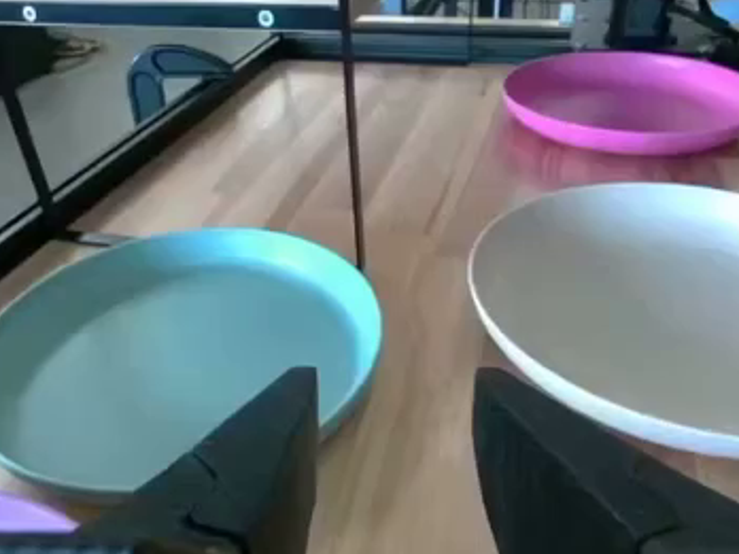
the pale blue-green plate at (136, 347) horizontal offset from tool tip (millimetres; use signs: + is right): -112
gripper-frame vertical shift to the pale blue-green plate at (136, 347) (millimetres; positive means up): -92
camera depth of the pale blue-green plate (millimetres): 339
